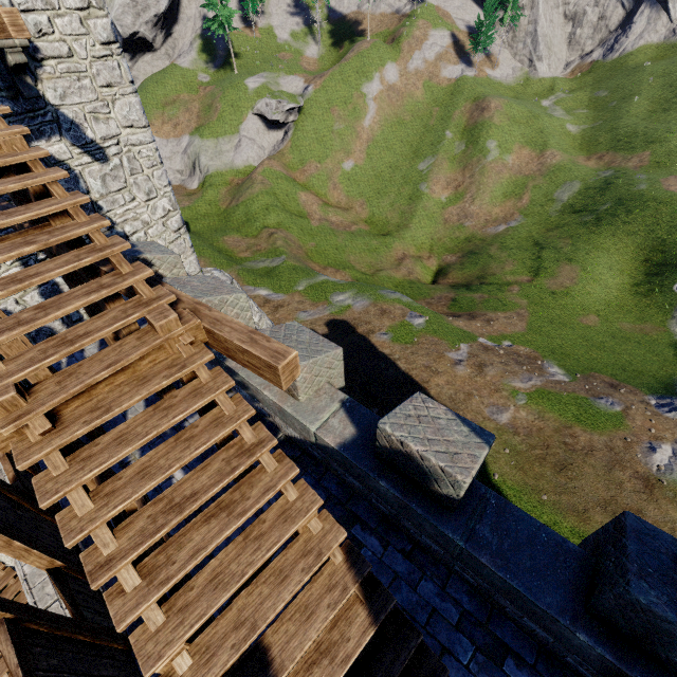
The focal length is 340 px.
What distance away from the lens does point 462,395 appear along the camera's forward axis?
846 inches

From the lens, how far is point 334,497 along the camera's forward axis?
6.00m

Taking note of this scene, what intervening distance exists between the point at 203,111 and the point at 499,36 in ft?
160

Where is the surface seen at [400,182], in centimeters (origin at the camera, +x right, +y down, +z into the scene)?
(911, -2296, 4981)

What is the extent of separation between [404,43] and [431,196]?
1152 inches

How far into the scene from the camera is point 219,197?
1844 inches

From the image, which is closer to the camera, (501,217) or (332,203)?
(501,217)

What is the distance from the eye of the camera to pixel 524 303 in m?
32.9

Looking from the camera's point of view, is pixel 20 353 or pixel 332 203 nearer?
pixel 20 353

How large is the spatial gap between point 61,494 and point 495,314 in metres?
33.5

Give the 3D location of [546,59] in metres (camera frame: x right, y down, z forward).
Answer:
(34.94, -46.86, 56.91)

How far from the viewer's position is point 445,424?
5020 millimetres

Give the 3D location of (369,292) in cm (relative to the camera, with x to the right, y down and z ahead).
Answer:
(279, -411, 3023)

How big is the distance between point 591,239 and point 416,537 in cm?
4364

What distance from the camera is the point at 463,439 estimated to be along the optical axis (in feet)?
15.7

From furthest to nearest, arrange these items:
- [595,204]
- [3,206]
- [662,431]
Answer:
1. [595,204]
2. [662,431]
3. [3,206]

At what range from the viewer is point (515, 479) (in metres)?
17.3

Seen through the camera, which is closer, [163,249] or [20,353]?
[20,353]

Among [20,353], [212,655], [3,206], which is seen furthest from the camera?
[3,206]

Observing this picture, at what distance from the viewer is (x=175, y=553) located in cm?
295

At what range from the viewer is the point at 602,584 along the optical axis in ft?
12.5

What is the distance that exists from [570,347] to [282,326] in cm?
2917

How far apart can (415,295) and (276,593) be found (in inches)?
1403
